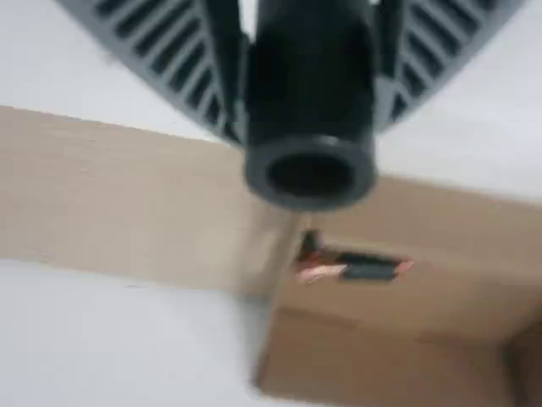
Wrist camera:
Along the viewing direction, how far away is the surface at (307, 180)?
12.5 cm
Along the viewing direction, how far away is the surface at (246, 81)?
11.9 cm
Along the viewing direction, how far away is the surface at (406, 87)?
10.7 cm
Along the viewing direction, how far away is the surface at (318, 199)?
12.3 cm
Along the viewing direction, how far away is the surface at (310, 194)?
12.4 cm
Along the viewing direction, how far away is the surface at (320, 72)?
10.8 cm
What is the Euclidean distance between the surface at (307, 180) and the surface at (318, 199)?
0.7 cm
